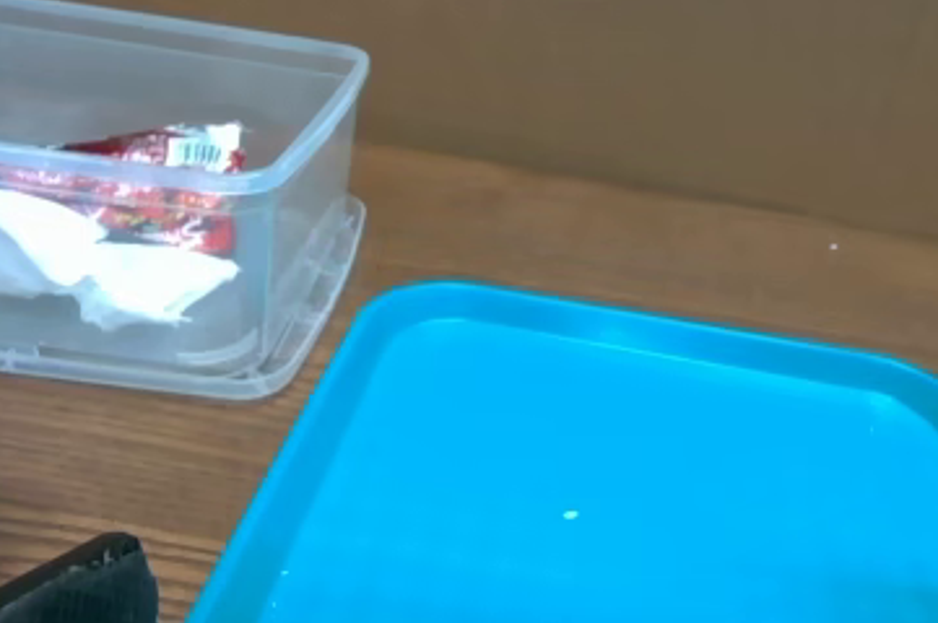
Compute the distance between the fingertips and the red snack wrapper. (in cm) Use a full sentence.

The straight-line distance between the gripper tips and the red snack wrapper is 27.5 cm.

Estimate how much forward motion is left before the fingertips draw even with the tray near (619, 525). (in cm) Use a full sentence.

The forward offset of the tray near (619, 525) from the gripper's fingertips along the gripper's pointing direction is 18.1 cm.

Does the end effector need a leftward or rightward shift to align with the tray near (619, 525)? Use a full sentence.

To line up with the tray near (619, 525), the gripper must shift right.

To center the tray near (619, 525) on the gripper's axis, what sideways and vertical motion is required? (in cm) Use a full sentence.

To center the tray near (619, 525) on the tool axis, the gripper moves 2.2 cm to the right and 15.6 cm down.

